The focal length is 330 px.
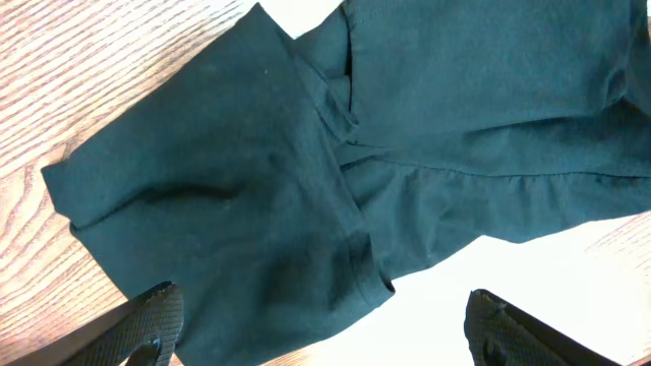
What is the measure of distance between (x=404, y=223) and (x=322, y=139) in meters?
0.095

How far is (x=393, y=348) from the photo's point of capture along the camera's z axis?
1.045 feet

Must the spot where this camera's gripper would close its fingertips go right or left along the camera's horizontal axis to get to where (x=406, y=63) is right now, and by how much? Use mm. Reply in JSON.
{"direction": "right", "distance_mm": 49}

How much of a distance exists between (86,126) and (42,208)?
0.072m

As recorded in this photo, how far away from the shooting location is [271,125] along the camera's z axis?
0.211 meters

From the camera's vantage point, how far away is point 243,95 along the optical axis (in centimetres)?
20.0

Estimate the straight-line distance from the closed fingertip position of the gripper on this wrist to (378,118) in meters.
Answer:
0.139

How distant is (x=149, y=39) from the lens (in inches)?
8.02

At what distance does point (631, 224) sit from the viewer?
0.979ft

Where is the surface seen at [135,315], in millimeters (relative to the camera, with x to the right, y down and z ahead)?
(-43, 30, 73)

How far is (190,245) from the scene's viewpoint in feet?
0.780

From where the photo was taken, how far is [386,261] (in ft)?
0.887

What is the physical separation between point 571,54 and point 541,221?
118mm

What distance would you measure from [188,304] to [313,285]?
0.327 ft

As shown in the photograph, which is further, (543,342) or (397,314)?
(397,314)

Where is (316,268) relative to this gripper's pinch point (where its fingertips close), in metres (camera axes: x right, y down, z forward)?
(-0.006, 0.031, 0.155)

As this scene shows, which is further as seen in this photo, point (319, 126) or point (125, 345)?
point (319, 126)

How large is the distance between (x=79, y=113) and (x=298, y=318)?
20.9 centimetres

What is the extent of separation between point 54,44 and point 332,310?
251mm

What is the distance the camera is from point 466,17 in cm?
19.6

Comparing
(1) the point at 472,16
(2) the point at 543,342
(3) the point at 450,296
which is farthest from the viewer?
(3) the point at 450,296

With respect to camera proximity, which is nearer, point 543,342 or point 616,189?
point 543,342

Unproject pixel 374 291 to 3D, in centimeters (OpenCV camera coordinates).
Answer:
(3.4, 7.6, 23.3)

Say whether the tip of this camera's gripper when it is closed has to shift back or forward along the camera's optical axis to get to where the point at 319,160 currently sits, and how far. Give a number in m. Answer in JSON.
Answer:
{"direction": "forward", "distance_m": 0.132}

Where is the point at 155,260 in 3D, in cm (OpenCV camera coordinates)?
(-12.5, 5.6, 24.0)

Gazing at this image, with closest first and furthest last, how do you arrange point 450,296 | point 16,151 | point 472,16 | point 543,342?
point 543,342
point 472,16
point 16,151
point 450,296

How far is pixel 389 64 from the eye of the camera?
0.649ft
